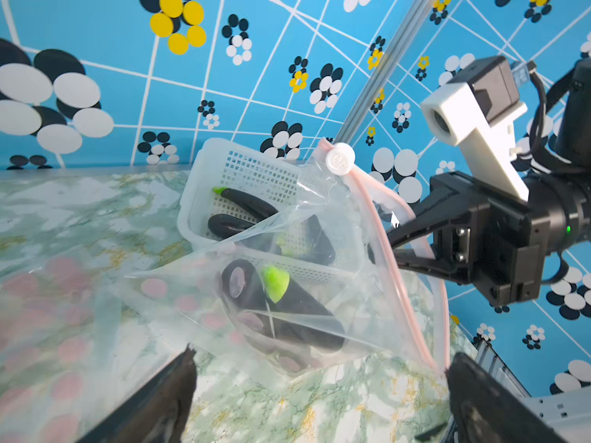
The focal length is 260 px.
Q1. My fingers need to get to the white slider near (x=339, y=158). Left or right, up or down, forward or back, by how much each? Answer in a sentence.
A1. Your fingertips get to the white slider near (x=339, y=158) if you move the hand 13 millimetres to the right, 49 millimetres up and 88 millimetres forward.

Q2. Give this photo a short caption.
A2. Robot arm handling a bagged eggplant

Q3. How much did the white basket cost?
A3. The photo gives no way to tell what the basket cost.

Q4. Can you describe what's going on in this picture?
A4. A black robot gripper is at the opening of a clear plastic bag with eggplant in it, next to a white basket of eggplants on a marbled surface, in front of a blue tiled wall with flower-like dot patterns.

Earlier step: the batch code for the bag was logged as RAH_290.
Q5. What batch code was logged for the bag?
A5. RAH_290

